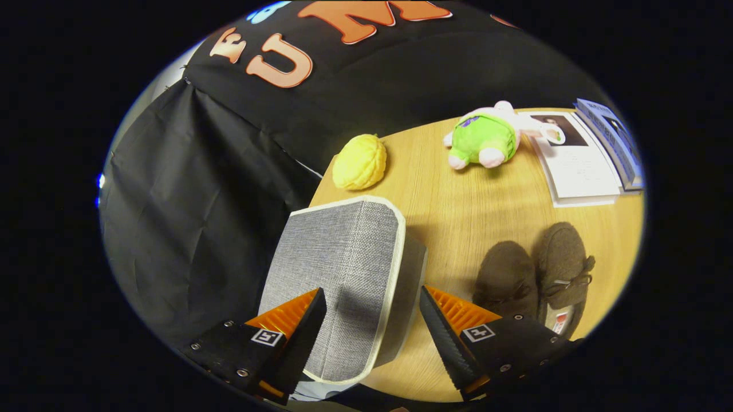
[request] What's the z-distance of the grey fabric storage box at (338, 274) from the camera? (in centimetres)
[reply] That's 15.5 centimeters.
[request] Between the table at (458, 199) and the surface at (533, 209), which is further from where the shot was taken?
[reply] the table at (458, 199)
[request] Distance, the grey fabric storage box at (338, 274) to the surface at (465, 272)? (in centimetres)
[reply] It comes to 20.4 centimeters.
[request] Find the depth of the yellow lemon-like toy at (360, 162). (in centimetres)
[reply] 42.9 centimeters.
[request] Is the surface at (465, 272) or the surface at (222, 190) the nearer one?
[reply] It looks like the surface at (465, 272) is nearer.
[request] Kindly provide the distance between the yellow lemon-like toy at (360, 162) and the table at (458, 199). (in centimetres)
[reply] Approximately 24.2 centimeters.
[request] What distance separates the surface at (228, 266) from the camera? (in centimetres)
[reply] It's about 62.6 centimeters away.
